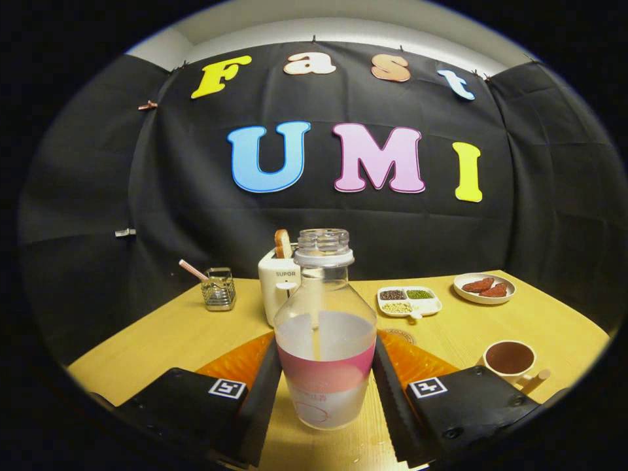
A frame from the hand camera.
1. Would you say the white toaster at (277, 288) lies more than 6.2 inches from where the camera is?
yes
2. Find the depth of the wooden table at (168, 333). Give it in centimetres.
35.0 centimetres
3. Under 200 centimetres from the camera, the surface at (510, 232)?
yes
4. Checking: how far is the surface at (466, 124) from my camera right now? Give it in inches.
27.1 inches
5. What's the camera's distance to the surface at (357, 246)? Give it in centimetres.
74.0 centimetres
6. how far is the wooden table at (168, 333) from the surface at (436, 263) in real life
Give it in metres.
0.935 metres
